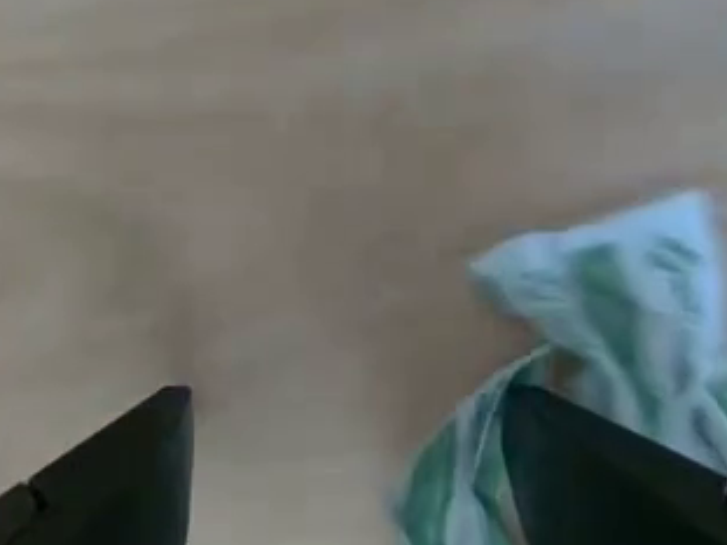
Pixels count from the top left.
What is the depth value of the spot at (709, 431)? Report lengths in m. -> 0.114 metres
Checking: how far is the spot at (251, 31) from my camera right now? Report lengths in m. -> 0.088 metres
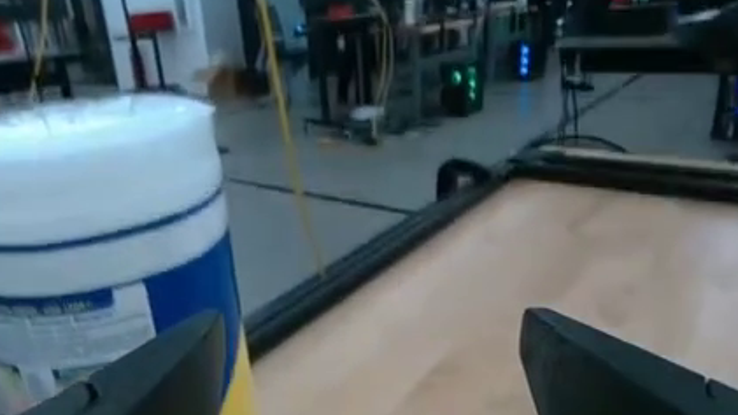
What is the depth value of the spot at (347, 179)? Report lengths in m. -> 3.226 metres
Checking: how far is the spot at (188, 172) from my camera right now? Report lengths in m. -> 0.199 metres
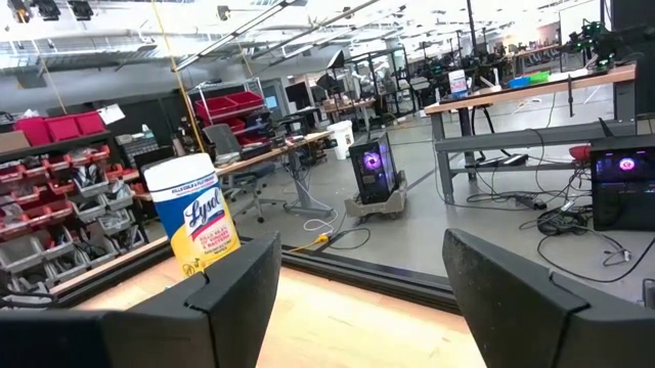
What is the depth value of the spot at (497, 41)? Report lengths in m. -> 4.231 metres
Checking: how far is the spot at (434, 209) from my camera right now? Report lengths in m. -> 2.581 metres
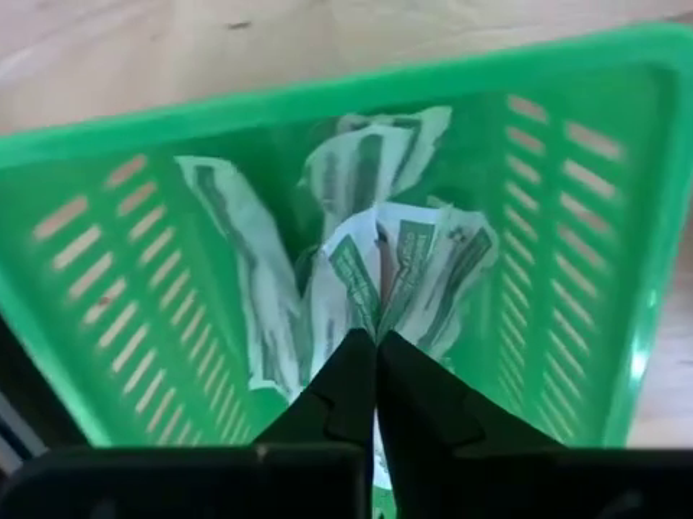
What is the depth value of the spot at (594, 358)? Report lengths in m. -> 0.094 metres
Checking: how far is the spot at (438, 245) from my camera right now? Report lengths in m. -> 0.122 metres
